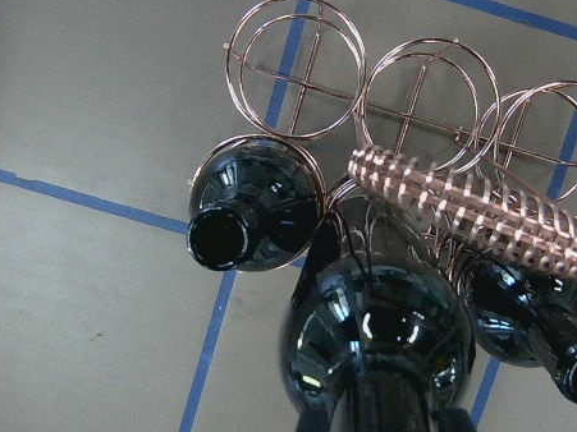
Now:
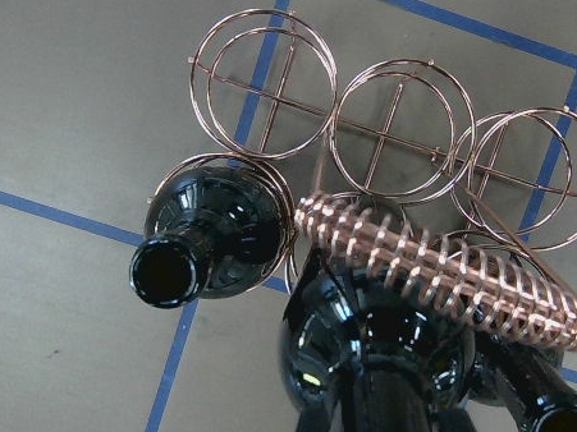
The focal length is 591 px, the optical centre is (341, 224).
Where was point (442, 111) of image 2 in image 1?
[464, 91]
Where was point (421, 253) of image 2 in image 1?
[466, 194]
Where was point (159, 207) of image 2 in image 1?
[202, 186]
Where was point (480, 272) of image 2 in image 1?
[520, 211]
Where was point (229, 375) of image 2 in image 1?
[264, 353]
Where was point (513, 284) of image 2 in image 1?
[551, 223]
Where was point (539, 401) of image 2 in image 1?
[570, 350]
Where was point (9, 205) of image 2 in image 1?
[51, 194]
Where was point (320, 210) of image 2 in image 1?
[371, 160]
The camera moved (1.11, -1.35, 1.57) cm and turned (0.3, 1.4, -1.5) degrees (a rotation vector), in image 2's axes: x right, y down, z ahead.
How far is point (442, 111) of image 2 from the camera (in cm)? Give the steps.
Same point in image 1: (464, 91)
Lens distortion: small
With the camera's turn undone = (464, 91) rotated by (-0.3, -1.4, 1.5) degrees = (452, 98)
Disparity in y = 98 − 111 = -13 px
Pixels from centre = 98 − 224 = -126 px
Depth = (focal length × move down − pixels from centre × move ahead) / disparity = (591 × (-1.35) − (-126) × 1.57) / (-13) = (-797.85 − (-197.82)) / (-13) = -600.03 / (-13) = 46.2 cm
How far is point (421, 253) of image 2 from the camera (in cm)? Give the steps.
Same point in image 1: (466, 194)
Lens distortion: small
With the camera's turn undone = (466, 194) rotated by (-0.3, -1.4, 1.5) degrees = (452, 200)
Disparity in y = 200 − 253 = -53 px
Pixels from centre = 200 − 224 = -24 px
Depth = (focal length × move down − pixels from centre × move ahead) / disparity = (591 × (-1.35) − (-24) × 1.57) / (-53) = (-797.85 − (-37.68)) / (-53) = -760.17 / (-53) = 14.3 cm
